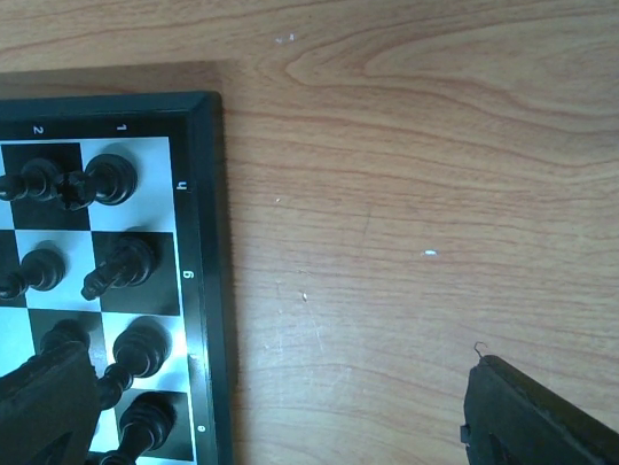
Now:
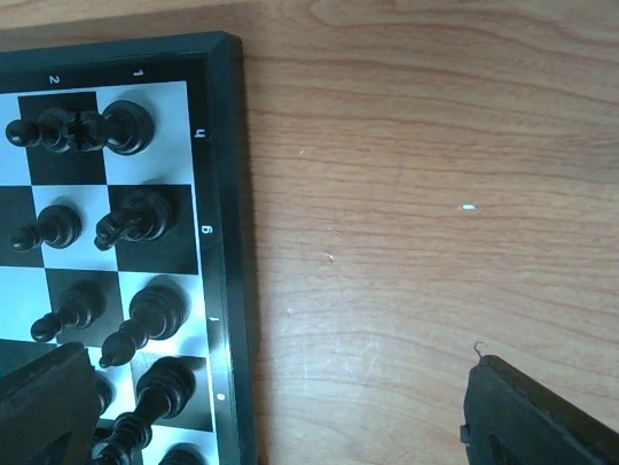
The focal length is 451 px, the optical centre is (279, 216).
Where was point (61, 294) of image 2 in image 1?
[44, 334]
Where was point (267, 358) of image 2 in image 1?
[245, 389]
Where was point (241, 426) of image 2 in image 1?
[220, 455]
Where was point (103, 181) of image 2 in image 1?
[87, 228]
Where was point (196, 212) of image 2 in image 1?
[178, 258]
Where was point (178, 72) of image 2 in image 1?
[160, 128]
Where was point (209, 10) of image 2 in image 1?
[189, 66]
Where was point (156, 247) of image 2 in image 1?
[139, 290]
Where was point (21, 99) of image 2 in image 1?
[4, 147]
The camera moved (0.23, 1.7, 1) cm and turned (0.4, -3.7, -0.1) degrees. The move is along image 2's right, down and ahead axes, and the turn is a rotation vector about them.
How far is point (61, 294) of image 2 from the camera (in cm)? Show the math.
Match in image 1: (44, 334)
Lens distortion: small
With the camera's turn undone = (44, 334) rotated by (-0.4, 3.7, 0.1) degrees = (79, 333)
Disparity in y = 333 − 294 = 39 px
Pixels from centre = 333 − 216 = 117 px
Depth = (focal length × move down − pixels from centre × move ahead) / disparity = (451 × 1.7 − 117 × 1) / 39 = (766.7 − 117) / 39 = 649.7 / 39 = 16.7 cm
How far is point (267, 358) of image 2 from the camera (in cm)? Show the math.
Match in image 1: (245, 389)
Lens distortion: small
With the camera's turn undone = (245, 389) rotated by (-0.4, 3.7, 0.1) degrees = (274, 392)
Disparity in y = 392 − 358 = 34 px
Pixels from centre = 392 − 216 = 176 px
Depth = (focal length × move down − pixels from centre × move ahead) / disparity = (451 × 1.7 − 176 × 1) / 34 = (766.7 − 176) / 34 = 590.7 / 34 = 17.4 cm
